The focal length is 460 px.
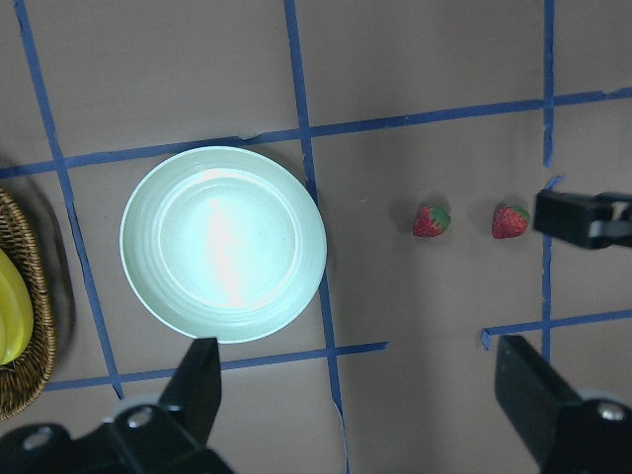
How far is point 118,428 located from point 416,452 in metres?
0.52

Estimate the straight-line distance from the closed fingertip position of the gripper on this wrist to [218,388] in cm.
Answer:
4.8

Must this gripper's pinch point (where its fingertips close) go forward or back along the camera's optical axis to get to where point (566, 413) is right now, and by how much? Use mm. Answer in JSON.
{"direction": "back", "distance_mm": 52}

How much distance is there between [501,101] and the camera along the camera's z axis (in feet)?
1.46

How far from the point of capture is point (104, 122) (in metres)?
0.44

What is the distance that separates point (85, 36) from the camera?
41.6cm

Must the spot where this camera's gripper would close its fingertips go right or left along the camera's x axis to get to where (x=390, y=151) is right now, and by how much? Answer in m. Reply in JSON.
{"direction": "right", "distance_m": 0.054}

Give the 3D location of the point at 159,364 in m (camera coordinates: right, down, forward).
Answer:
(-0.179, 0.141, 0.502)

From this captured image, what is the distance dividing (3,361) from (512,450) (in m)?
0.56

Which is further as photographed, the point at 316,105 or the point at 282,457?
the point at 282,457

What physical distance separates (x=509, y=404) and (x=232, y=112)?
0.37m

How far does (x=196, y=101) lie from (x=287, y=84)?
0.09 meters

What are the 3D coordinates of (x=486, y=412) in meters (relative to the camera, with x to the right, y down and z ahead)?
(0.188, 0.205, 0.534)

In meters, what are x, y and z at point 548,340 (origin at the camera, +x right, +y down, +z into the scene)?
(0.250, 0.117, 0.514)

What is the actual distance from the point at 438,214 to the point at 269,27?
23.5 centimetres

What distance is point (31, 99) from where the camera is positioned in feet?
1.41

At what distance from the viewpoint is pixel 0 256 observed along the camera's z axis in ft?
1.43

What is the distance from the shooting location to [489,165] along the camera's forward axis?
46.1 cm

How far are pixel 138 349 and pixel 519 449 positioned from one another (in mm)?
456

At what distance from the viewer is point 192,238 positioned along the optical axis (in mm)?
460

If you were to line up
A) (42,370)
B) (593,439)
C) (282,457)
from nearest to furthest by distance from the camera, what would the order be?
(593,439) < (42,370) < (282,457)

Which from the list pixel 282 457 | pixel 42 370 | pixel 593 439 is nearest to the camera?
pixel 593 439

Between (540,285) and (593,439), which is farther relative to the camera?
(540,285)

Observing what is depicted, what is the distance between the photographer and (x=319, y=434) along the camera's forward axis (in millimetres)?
533

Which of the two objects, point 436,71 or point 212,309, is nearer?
point 436,71

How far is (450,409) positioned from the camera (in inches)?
20.92

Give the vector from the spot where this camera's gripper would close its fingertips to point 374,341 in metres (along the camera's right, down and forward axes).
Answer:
(0.044, 0.077, 0.346)
